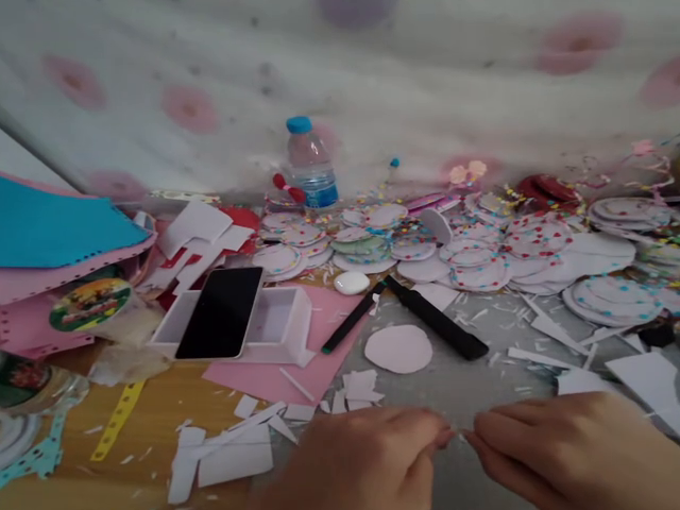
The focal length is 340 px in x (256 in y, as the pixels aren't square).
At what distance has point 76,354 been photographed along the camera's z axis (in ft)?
1.46

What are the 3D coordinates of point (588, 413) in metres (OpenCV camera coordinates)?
(0.130, 0.109, 0.160)

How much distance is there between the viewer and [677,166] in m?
0.49

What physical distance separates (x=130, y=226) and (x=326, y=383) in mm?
446

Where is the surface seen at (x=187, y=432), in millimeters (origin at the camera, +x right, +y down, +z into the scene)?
(-165, 257, 340)

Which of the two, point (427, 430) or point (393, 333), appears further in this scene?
point (393, 333)

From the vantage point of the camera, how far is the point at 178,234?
1.820 ft

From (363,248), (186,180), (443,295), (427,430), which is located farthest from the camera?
(186,180)

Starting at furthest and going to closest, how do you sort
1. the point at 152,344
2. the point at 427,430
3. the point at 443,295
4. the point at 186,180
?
the point at 186,180 → the point at 443,295 → the point at 152,344 → the point at 427,430

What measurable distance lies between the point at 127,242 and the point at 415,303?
0.43 metres

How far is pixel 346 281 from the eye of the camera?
1.543 ft

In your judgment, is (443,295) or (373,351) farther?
(443,295)

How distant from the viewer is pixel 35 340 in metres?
0.43

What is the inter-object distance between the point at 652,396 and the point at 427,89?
50.4cm

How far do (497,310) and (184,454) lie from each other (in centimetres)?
41.3

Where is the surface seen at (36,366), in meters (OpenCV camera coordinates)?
(-0.328, 0.161, 0.355)

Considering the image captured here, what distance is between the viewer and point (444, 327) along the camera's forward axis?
396 mm

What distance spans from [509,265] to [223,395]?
40.6 centimetres

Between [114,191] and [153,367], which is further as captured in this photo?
[114,191]

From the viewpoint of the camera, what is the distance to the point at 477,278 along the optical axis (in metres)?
0.43

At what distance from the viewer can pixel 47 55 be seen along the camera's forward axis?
45.9cm

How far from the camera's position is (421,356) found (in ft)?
1.22

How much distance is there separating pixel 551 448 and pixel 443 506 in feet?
0.67
